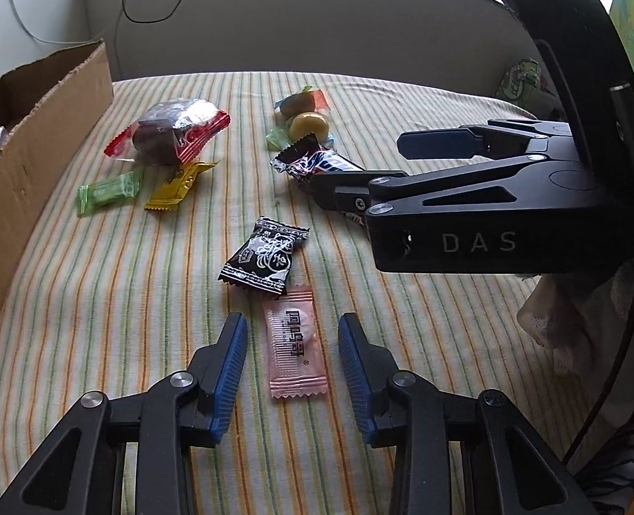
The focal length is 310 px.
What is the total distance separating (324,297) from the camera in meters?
0.140

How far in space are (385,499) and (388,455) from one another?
1.9 centimetres

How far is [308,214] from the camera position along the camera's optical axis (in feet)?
0.564

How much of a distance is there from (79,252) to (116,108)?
0.555 feet

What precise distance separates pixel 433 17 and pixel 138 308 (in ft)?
2.703

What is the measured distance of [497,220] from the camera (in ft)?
0.218

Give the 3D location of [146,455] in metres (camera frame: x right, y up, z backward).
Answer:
(-0.034, -0.042, -0.047)

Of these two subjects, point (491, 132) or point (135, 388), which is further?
point (491, 132)

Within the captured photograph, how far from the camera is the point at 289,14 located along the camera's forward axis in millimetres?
502

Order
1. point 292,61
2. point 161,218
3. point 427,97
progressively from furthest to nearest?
point 292,61, point 427,97, point 161,218

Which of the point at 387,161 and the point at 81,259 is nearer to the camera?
the point at 81,259

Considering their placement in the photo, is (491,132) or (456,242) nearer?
(456,242)

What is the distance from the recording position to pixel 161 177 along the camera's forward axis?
16.9 cm

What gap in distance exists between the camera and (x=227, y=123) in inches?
7.25

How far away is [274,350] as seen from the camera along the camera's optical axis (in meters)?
0.119

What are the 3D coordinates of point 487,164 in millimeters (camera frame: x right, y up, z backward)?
(54, 28, -82)

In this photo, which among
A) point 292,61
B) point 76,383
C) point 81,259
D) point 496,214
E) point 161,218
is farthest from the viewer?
point 292,61

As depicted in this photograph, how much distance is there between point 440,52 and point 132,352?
86.5cm

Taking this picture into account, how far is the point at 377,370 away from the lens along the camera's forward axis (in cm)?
8.2

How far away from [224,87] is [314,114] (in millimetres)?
113

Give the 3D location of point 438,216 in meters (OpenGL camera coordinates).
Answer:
(0.031, 0.010, -0.074)

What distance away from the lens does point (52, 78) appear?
0.587 ft

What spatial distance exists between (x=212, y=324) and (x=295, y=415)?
51mm
